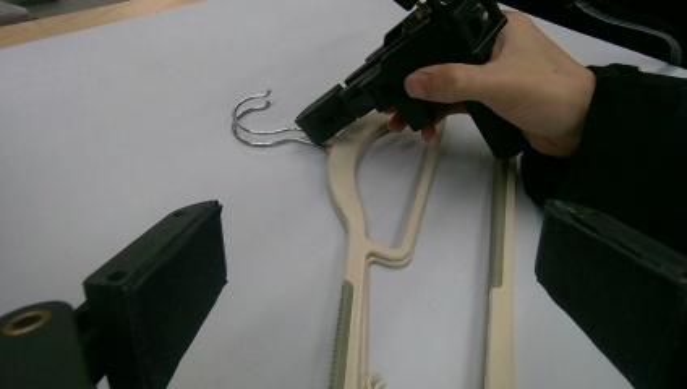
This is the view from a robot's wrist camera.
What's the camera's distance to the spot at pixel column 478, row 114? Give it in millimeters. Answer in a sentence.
Seen from the camera, the spot at pixel column 478, row 114 lies at a depth of 226 mm.

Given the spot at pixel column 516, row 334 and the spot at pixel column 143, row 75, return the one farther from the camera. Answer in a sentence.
Between the spot at pixel column 516, row 334 and the spot at pixel column 143, row 75, the greater distance from the camera belongs to the spot at pixel column 143, row 75.

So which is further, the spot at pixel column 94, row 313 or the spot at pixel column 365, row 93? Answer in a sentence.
Of the spot at pixel column 94, row 313 and the spot at pixel column 365, row 93, the more distant from the viewpoint is the spot at pixel column 365, row 93.

